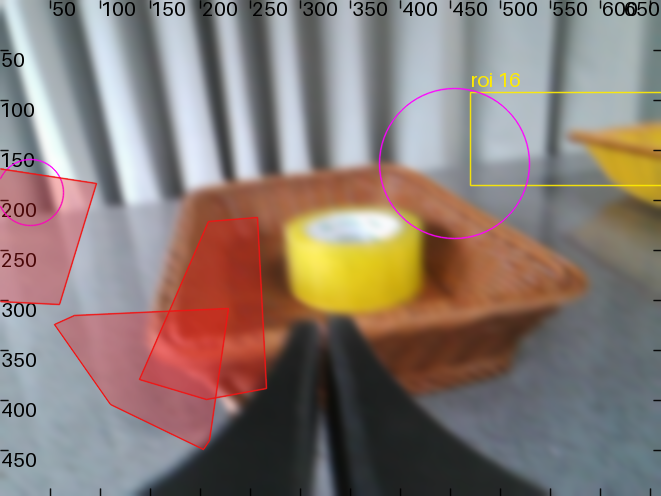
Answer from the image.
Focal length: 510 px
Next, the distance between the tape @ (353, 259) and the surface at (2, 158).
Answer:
58.7 centimeters.
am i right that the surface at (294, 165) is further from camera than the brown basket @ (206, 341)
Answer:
Yes.
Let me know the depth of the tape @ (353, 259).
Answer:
35.5 centimeters.
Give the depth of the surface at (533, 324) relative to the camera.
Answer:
28.3 centimeters.
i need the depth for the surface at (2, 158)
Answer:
69.6 centimeters.
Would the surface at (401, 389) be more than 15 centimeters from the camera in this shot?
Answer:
No.
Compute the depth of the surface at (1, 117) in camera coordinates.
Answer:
68.4 centimeters.
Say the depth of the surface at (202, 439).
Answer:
27.6 centimeters.
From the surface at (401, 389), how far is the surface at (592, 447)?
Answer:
22.4 centimeters.
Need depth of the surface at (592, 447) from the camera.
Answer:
25.2 centimeters.
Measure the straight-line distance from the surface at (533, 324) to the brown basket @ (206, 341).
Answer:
17.7 centimeters.
